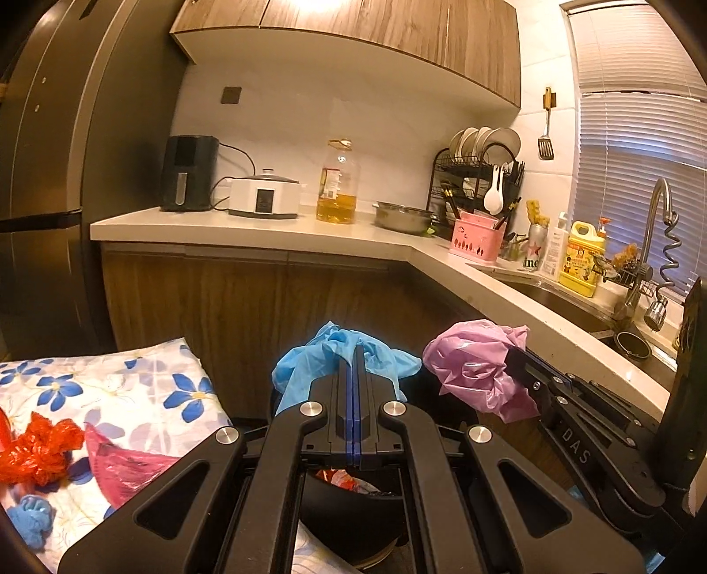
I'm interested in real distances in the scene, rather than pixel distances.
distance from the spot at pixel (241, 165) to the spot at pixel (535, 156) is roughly one thousand two hundred ninety millimetres
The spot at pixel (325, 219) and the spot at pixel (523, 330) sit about nine hundred sixty-nine millimetres from each other.
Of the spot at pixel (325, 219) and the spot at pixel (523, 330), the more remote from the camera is the spot at pixel (325, 219).
